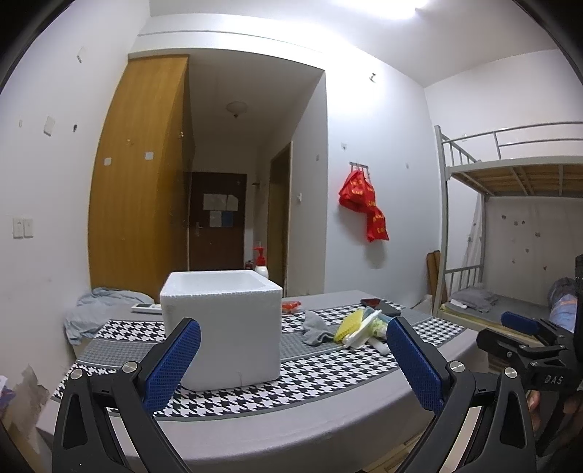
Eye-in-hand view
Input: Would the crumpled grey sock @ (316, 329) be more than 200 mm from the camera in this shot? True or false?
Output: True.
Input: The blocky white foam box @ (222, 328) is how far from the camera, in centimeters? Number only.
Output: 29.4
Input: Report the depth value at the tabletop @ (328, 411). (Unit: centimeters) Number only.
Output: 25.6
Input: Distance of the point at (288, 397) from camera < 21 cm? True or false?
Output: False.
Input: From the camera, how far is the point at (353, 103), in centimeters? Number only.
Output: 171.5
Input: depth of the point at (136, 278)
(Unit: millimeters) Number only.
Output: 1322
